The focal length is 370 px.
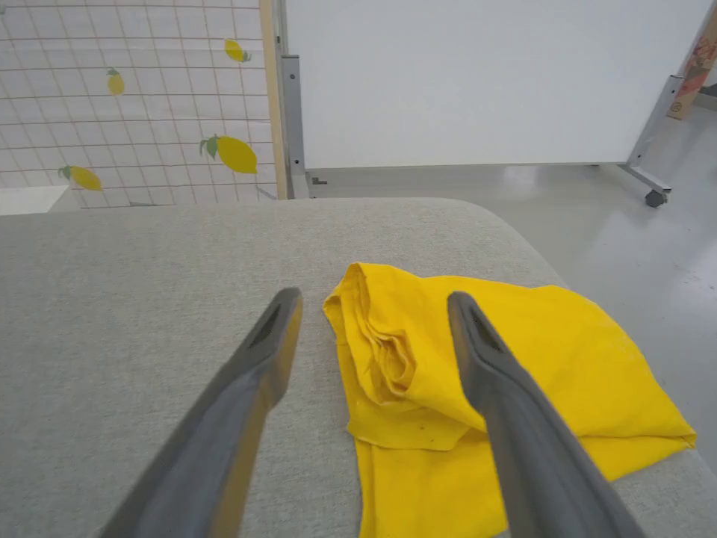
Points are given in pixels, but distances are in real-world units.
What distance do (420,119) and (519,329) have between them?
3.005ft

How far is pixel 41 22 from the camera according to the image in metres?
0.617

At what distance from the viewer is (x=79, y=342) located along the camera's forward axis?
24.2cm

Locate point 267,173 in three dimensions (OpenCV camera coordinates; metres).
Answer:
(-0.213, -0.225, 0.876)

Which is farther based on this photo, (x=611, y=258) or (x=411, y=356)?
(x=611, y=258)

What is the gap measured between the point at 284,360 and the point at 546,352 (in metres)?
0.207

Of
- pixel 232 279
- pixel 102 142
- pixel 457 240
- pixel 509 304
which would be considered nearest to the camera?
pixel 509 304

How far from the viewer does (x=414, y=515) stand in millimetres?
176

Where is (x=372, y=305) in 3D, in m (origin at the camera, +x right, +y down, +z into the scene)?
(0.009, 0.024, 0.238)

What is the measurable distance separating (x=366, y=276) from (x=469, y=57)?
93.4cm

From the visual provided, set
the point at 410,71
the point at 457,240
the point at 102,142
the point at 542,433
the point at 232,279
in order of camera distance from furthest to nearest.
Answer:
the point at 410,71 > the point at 102,142 > the point at 457,240 > the point at 232,279 > the point at 542,433

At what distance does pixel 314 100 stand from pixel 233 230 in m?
0.718

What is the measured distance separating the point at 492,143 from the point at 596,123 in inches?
13.49

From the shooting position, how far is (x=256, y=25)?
26.74 inches

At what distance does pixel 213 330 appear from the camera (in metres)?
0.257

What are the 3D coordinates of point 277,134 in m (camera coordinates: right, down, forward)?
(-0.178, -0.298, 0.819)

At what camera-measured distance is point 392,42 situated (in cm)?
89.3

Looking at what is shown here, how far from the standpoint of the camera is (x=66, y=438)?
0.196 meters

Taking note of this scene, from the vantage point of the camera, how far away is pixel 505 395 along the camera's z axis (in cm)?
7.4

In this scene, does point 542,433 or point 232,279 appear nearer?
point 542,433

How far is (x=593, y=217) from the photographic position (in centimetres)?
109.1

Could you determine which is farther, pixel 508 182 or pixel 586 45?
pixel 508 182

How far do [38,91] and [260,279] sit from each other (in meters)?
0.742
